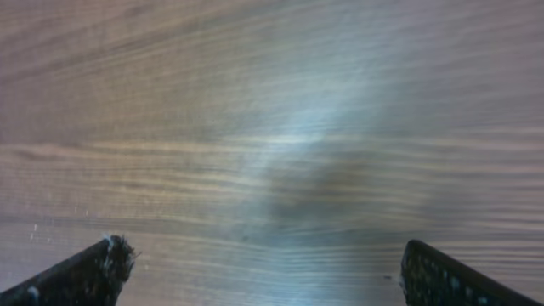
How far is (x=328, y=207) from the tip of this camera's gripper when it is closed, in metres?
0.13

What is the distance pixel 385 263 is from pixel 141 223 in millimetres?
212

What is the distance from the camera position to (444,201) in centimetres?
20.0

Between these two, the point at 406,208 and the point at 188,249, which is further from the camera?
the point at 188,249

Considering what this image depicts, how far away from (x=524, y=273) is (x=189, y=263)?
255 mm

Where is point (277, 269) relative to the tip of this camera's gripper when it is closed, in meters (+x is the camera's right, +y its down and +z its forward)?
(0.007, 0.063, 0.134)

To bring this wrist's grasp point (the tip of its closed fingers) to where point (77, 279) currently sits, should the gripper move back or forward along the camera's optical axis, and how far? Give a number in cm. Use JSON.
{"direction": "back", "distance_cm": 2.6}

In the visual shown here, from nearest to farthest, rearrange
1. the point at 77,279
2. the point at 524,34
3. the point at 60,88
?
1. the point at 77,279
2. the point at 524,34
3. the point at 60,88

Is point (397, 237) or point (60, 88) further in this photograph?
point (60, 88)

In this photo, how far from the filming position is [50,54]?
0.27 m

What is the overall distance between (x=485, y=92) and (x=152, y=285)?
31.5 cm

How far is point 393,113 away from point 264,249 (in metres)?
0.15

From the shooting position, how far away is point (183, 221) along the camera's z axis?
244 millimetres

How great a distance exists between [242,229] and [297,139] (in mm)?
89

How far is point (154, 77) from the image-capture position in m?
0.24

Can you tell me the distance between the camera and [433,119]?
0.20 m

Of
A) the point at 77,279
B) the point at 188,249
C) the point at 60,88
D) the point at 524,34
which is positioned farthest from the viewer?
the point at 60,88

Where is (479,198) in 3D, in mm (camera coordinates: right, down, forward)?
(150, 34, 196)

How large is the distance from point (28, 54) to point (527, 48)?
425 mm

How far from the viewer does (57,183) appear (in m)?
0.27

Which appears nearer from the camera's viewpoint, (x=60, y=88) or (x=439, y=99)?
(x=439, y=99)

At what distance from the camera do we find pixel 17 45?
274 mm

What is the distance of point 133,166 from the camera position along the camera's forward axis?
252 millimetres

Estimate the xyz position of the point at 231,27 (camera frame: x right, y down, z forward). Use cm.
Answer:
(-3.2, -10.3, 22.8)

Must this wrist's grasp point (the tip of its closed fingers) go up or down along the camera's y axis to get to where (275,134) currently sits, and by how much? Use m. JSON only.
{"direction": "up", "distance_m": 0.048}

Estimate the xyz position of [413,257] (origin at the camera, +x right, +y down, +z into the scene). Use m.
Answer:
(0.046, 0.034, 0.088)

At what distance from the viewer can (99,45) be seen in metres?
0.25
